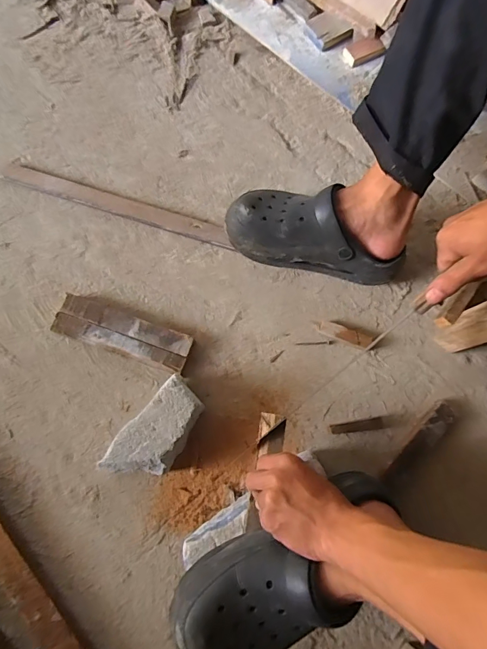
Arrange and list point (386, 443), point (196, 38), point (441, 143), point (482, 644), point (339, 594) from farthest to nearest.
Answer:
point (196, 38) > point (386, 443) > point (441, 143) > point (339, 594) > point (482, 644)

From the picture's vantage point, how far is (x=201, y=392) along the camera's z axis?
585 mm

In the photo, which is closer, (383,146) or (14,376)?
(383,146)

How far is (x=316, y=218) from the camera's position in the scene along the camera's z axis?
547 mm

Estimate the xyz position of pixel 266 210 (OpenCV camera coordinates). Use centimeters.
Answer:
(3.3, -16.2, 55.8)

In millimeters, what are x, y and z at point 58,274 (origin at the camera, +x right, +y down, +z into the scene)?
(-292, -79, 620)

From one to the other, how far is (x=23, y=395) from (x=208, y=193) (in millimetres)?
426

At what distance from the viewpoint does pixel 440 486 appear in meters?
0.565

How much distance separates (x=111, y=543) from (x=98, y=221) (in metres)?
0.483

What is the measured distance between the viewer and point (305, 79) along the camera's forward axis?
0.710 metres

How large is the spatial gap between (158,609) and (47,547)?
173mm

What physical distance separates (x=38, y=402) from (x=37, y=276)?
196mm

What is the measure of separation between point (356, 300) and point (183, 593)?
452 millimetres

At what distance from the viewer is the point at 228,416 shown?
57.7 centimetres

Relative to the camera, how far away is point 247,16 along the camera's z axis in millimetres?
732

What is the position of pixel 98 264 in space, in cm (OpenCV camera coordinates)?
(-23.2, -9.6, 62.7)

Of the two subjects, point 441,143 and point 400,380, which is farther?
point 400,380

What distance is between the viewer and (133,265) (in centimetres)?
62.9

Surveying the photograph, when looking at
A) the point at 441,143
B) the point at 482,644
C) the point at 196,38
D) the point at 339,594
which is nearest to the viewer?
the point at 482,644

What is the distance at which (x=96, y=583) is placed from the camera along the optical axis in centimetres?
52.9

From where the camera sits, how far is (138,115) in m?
0.688

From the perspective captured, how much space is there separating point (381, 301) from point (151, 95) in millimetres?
536

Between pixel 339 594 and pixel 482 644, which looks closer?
pixel 482 644
